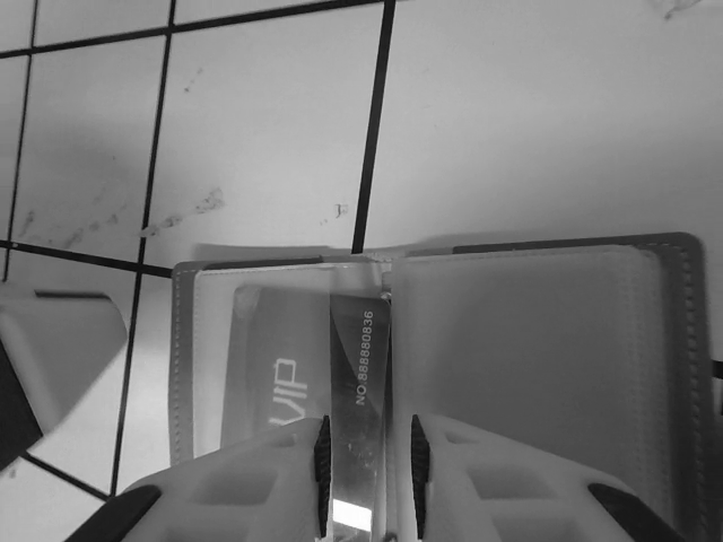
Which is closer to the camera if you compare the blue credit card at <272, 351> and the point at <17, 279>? the blue credit card at <272, 351>
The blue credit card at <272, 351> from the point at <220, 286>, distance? approximately 3.1 centimeters
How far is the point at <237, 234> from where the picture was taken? approximately 16.5 centimeters
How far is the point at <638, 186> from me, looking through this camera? approximately 11.1 centimeters
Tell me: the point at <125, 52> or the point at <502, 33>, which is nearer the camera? the point at <502, 33>
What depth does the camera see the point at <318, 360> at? approximately 13.4 centimeters
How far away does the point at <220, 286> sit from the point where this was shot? approximately 15.2 centimeters
